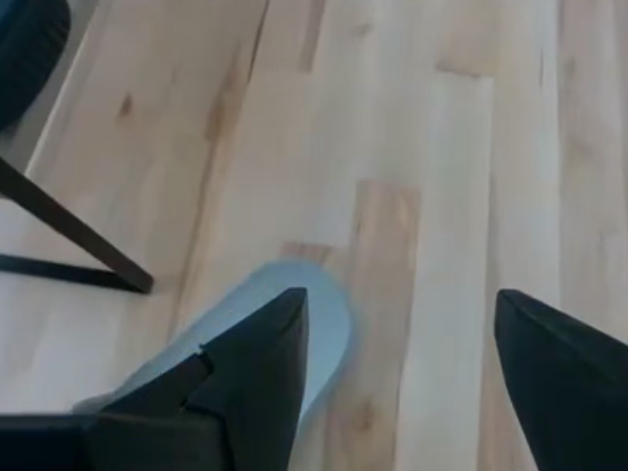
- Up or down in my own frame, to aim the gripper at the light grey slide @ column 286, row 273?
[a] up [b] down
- [b] down
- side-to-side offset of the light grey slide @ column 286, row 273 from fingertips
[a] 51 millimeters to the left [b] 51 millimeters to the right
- [a] 51 millimeters to the left
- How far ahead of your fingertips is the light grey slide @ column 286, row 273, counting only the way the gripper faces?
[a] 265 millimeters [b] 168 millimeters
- [b] 168 millimeters
